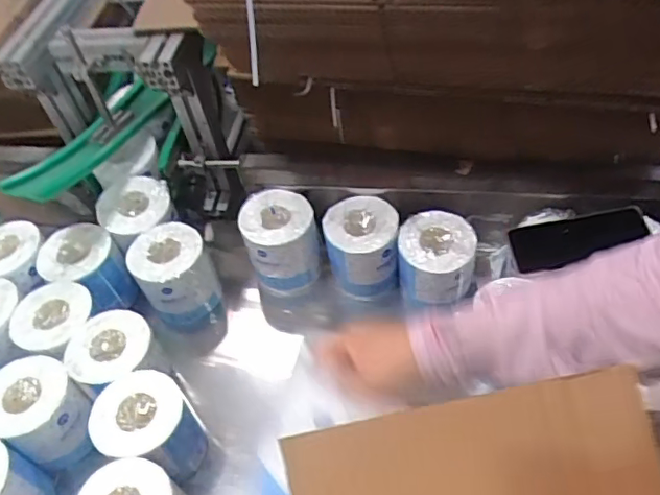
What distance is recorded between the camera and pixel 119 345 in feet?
2.36

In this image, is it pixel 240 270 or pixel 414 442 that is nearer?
pixel 414 442

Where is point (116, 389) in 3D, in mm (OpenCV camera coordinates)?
(-238, 158, 679)

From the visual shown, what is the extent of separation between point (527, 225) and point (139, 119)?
0.58m

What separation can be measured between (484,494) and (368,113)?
562mm

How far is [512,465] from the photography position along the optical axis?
12.44 inches

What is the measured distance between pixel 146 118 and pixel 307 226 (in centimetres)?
31.3

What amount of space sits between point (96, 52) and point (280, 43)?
28.7 centimetres

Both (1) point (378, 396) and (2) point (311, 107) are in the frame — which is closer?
(1) point (378, 396)

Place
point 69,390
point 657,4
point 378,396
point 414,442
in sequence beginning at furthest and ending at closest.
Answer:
point 69,390 → point 657,4 → point 378,396 → point 414,442

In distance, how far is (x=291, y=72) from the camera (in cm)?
71.4

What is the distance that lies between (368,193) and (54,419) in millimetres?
470

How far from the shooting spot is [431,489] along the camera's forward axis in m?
0.32

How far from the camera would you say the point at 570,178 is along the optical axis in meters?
0.78

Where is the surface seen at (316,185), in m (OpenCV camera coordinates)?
(-0.018, -0.087, 0.834)

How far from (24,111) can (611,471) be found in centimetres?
105.2

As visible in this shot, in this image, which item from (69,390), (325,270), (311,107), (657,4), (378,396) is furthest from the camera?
(325,270)

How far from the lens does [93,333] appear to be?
722 millimetres

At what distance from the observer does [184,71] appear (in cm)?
81.5

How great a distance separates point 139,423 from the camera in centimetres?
64.5

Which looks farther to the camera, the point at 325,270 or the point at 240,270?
the point at 240,270

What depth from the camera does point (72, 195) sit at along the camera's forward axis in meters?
0.93

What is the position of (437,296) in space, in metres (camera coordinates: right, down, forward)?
(0.141, 0.064, 0.777)
